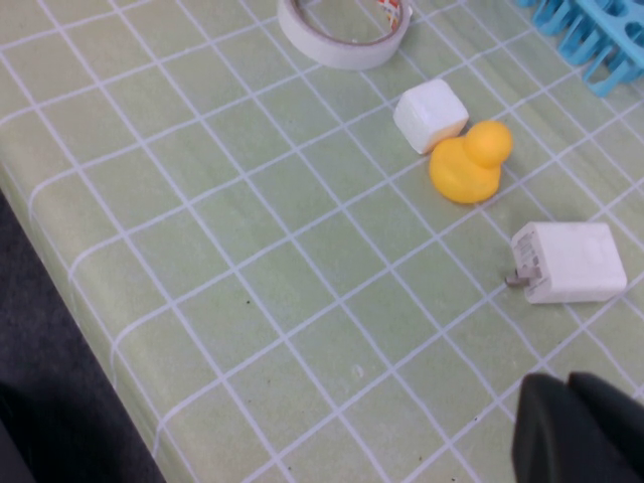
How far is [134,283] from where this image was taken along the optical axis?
0.334 metres

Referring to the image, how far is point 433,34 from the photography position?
0.474 meters

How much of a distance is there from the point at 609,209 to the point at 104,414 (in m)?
0.872

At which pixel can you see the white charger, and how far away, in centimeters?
(568, 263), 37.0 centimeters

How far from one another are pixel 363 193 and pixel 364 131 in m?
0.050

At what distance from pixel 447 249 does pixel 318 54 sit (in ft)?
0.542

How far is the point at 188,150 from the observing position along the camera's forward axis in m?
0.379

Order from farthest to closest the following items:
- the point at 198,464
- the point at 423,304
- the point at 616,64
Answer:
1. the point at 616,64
2. the point at 423,304
3. the point at 198,464

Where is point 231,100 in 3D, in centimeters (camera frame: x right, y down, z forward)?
(-5.4, -9.8, 40.3)

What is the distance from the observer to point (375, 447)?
0.325m

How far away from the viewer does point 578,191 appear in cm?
44.0

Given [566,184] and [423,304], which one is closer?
[423,304]

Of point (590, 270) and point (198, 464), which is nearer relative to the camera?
point (198, 464)

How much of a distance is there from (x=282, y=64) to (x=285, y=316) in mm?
186

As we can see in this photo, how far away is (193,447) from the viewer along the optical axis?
0.998 feet

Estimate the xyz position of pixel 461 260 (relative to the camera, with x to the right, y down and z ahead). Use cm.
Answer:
(9.5, 0.7, 39.0)

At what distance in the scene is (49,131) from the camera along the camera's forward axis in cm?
36.2

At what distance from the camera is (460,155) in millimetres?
395
